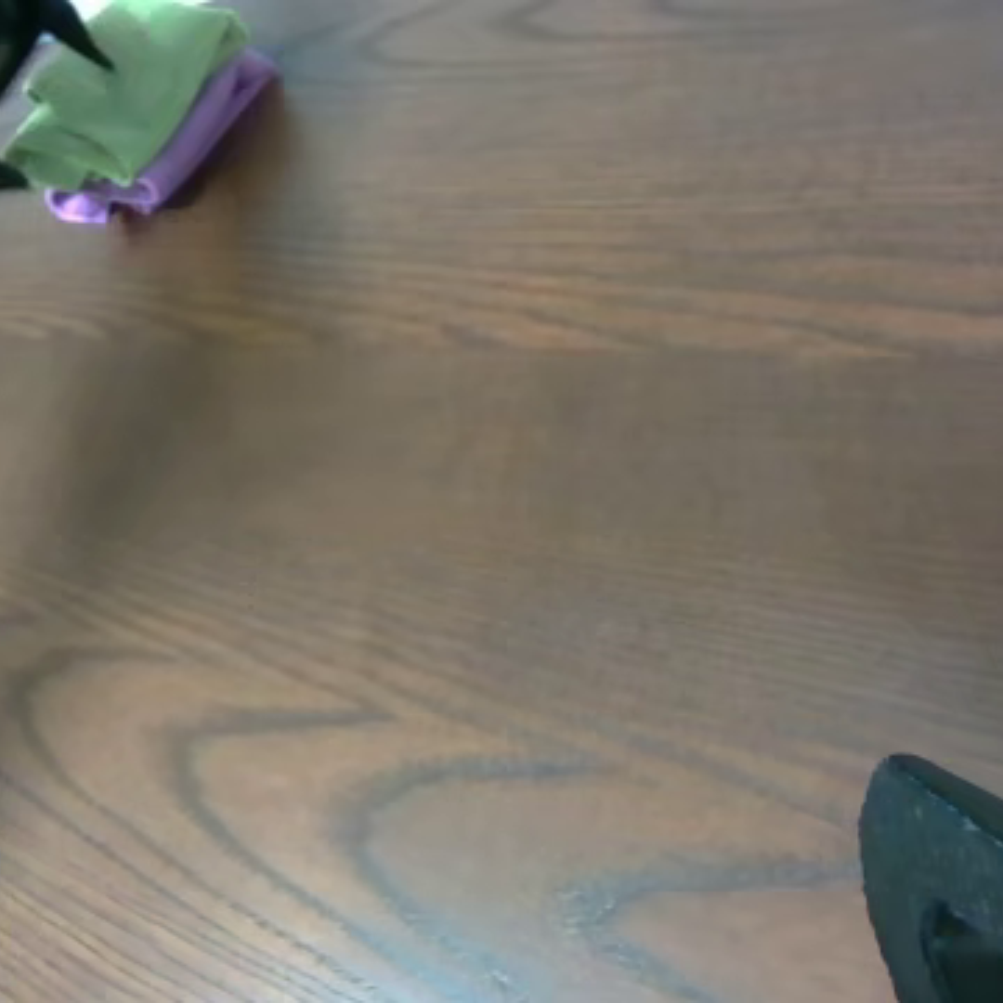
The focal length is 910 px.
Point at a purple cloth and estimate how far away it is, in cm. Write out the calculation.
Position in the image: (240, 79)
Edges: (70, 222), (274, 76)
Size in pixels = sqrt((274 - 70)^2 + (222 - 76)^2) = 251 px
Physical size: about 17.8 cm
Depth = focal length * physical size / size in pixels = 910 * 17.8 / 251 = 64.5 cm
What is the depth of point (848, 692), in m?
0.292
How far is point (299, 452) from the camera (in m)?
0.450
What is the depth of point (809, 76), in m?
0.428
